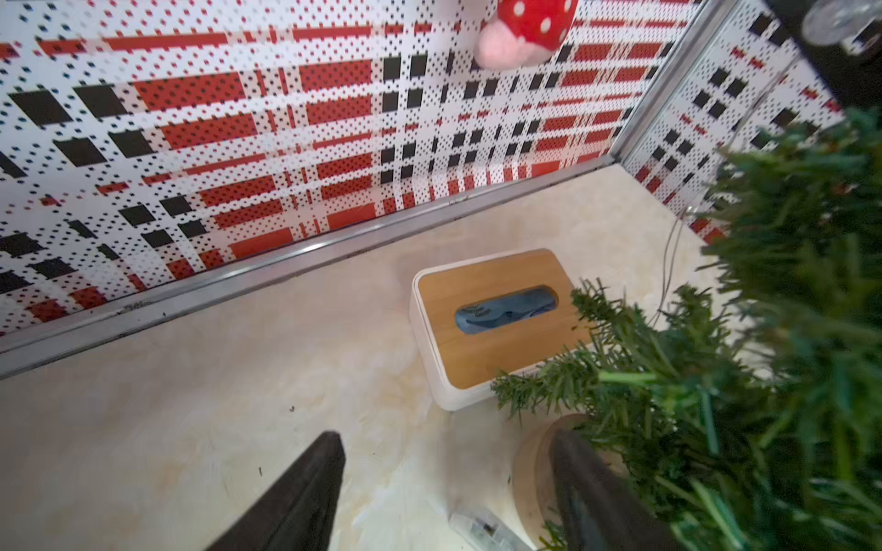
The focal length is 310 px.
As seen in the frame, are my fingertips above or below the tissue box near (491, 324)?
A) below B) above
A)
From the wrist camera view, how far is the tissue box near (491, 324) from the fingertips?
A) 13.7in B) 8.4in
B)
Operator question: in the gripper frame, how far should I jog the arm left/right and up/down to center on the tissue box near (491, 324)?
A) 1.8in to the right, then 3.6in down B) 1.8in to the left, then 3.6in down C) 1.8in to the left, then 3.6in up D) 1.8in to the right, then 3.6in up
A)
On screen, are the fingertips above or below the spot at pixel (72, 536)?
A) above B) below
A)
